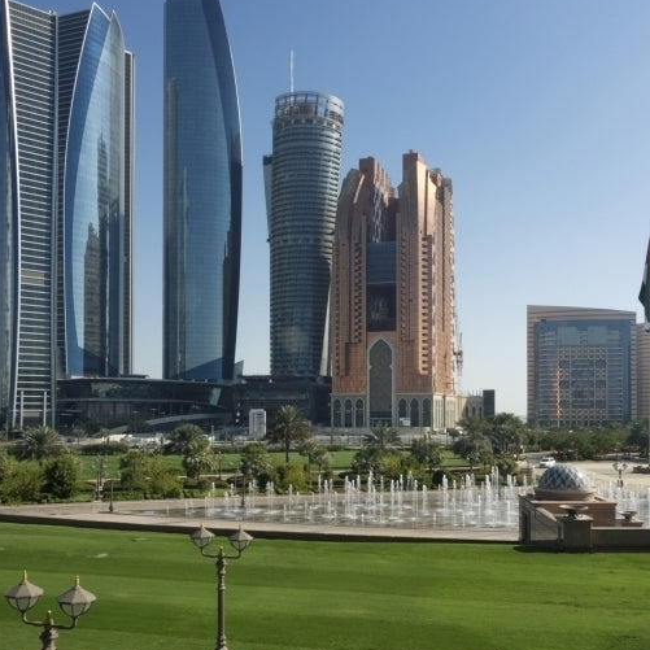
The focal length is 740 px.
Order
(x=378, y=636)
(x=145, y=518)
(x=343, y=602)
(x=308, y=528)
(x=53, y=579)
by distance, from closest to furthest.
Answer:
(x=378, y=636) → (x=343, y=602) → (x=53, y=579) → (x=308, y=528) → (x=145, y=518)

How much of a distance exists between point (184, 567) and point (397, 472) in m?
46.6

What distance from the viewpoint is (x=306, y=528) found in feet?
111

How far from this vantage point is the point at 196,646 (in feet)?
55.8

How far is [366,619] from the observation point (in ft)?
61.8

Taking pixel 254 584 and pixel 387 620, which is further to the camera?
pixel 254 584

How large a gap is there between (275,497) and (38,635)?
4026 centimetres

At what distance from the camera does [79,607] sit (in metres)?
10.6

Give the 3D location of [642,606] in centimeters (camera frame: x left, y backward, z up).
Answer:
(-897, -1975, -797)

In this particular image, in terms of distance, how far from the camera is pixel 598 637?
55.5ft

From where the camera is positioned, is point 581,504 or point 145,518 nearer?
point 581,504

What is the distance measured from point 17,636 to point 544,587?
597 inches

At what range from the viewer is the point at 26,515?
41.0 meters

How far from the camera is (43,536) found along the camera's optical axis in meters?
34.9

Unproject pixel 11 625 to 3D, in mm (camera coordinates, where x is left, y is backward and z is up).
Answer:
(8141, -19217, -7887)

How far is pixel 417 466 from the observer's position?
77319mm

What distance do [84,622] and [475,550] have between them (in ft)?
52.9

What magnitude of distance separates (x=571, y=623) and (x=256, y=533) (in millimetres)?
18960

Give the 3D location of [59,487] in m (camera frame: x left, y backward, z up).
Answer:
(19.35, -54.90, -12.07)

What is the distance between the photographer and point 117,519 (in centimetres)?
4056

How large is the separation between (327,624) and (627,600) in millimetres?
9046

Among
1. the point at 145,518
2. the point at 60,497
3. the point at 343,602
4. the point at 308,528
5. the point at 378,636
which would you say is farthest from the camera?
the point at 60,497

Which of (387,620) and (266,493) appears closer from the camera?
(387,620)
